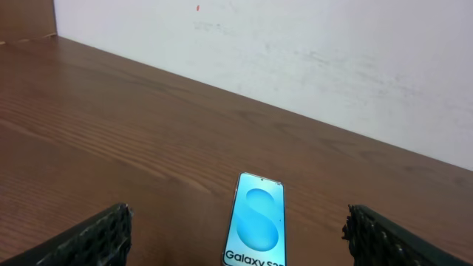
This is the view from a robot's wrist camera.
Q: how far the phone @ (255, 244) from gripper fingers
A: 19.2 centimeters
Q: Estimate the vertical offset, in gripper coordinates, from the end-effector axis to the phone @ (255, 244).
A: 15.5 centimeters down
